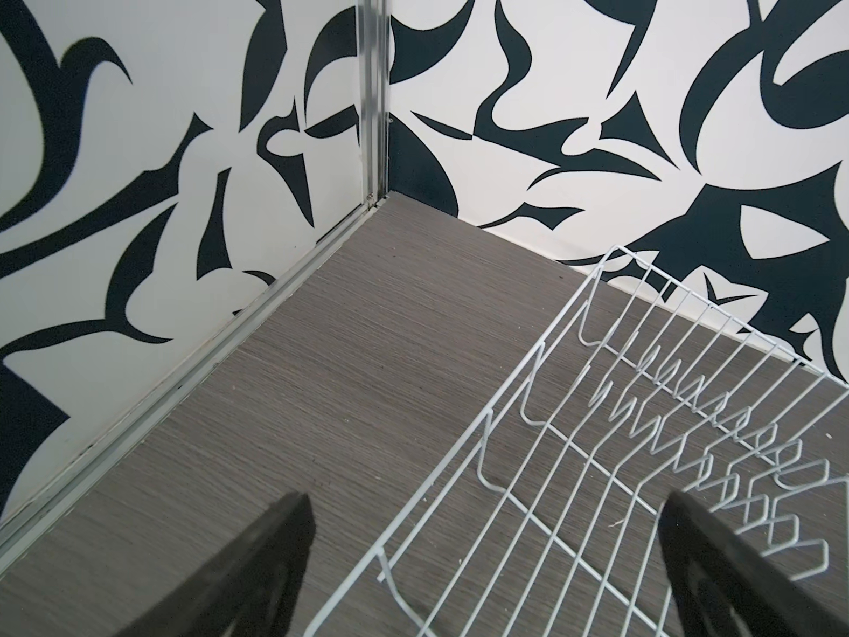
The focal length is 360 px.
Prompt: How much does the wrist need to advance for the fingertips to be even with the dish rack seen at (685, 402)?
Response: Roughly 29.5 centimeters ahead of the tips.

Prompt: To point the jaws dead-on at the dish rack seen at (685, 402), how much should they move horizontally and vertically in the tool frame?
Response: Shift 26.1 centimeters right and 21.3 centimeters down.

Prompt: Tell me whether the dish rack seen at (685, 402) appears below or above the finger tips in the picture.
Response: In the picture, the dish rack seen at (685, 402) is above the finger tips.

